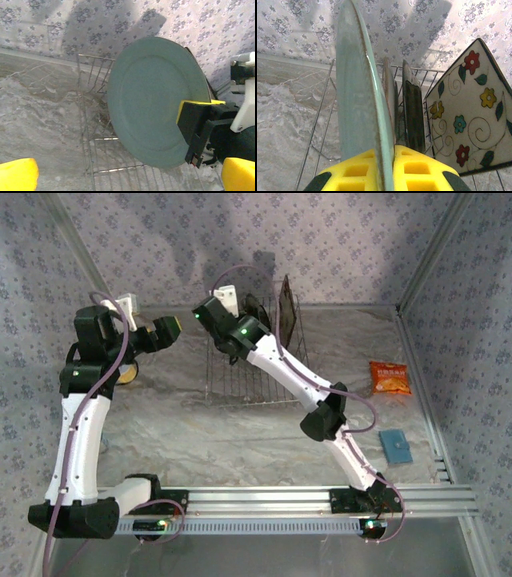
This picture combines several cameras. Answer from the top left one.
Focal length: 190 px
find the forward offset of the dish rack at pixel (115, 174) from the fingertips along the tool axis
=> 10.7 in
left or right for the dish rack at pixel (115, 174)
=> Left
